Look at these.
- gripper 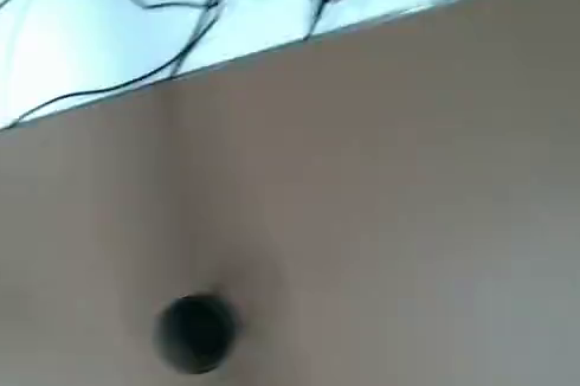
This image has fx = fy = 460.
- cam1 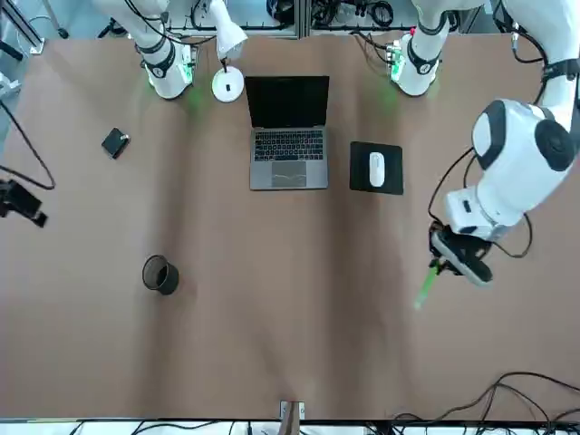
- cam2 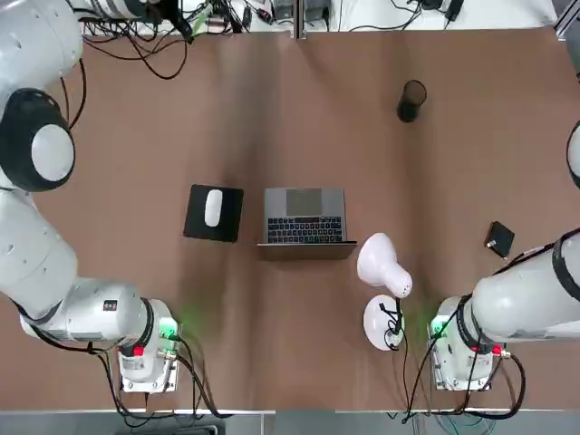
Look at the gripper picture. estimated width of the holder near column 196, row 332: 10.1 cm.
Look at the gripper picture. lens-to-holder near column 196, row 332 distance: 60.4 cm.
